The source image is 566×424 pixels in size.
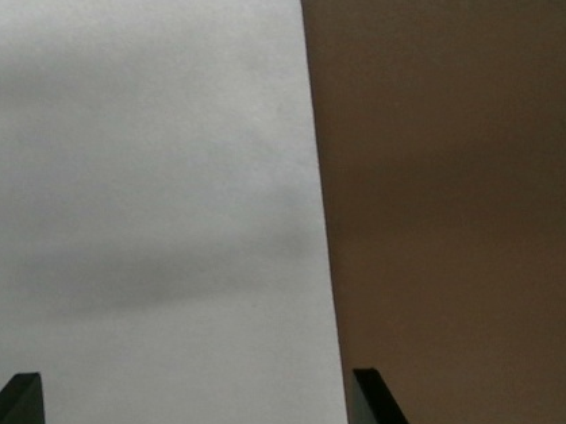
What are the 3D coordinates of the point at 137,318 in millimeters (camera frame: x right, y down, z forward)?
(-75, 55, 266)

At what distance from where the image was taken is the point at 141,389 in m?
0.281

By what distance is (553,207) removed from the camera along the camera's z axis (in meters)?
0.274

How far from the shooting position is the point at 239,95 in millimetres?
234

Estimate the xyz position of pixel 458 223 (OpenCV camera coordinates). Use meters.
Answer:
(0.087, 0.005, 0.271)

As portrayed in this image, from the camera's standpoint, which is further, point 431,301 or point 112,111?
point 431,301

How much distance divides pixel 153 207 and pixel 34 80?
0.258ft

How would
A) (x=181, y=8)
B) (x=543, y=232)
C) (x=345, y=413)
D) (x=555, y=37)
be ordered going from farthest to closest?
(x=345, y=413), (x=543, y=232), (x=555, y=37), (x=181, y=8)

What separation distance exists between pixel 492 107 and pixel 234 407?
20.4cm

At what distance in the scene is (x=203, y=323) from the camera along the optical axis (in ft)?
0.891

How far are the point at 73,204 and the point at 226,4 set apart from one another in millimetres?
116

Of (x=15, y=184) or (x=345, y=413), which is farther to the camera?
(x=345, y=413)

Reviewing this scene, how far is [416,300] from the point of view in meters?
0.284

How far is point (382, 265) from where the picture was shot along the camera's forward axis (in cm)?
27.4

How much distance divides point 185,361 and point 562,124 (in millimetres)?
222

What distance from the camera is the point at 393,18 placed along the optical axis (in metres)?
0.232

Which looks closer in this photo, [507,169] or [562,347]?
[507,169]

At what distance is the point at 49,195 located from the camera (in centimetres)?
23.8

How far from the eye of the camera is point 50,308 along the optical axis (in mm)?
258

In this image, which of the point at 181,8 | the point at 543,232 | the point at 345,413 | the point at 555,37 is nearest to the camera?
the point at 181,8

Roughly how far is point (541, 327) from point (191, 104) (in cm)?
22.1

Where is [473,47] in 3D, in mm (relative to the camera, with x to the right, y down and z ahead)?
(86, -75, 242)

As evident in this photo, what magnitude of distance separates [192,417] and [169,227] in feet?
0.374
